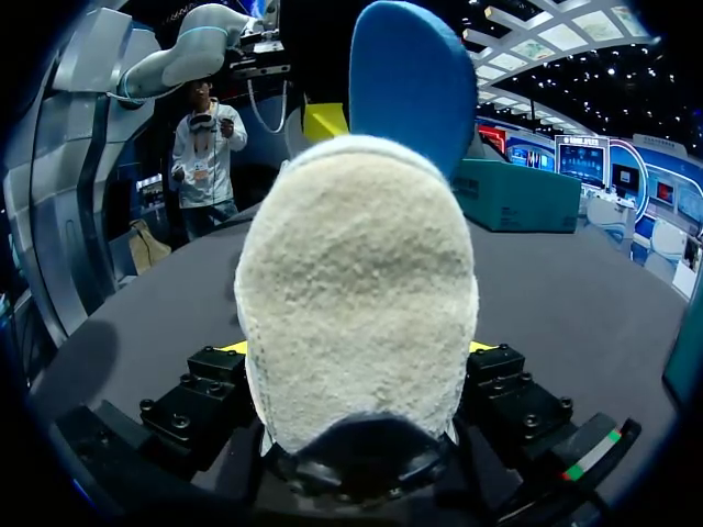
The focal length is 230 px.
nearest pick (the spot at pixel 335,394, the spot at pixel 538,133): the spot at pixel 335,394
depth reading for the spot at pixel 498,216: 39 cm
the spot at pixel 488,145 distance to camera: 241 cm
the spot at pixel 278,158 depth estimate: 237 cm
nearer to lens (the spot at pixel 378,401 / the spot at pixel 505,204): the spot at pixel 378,401
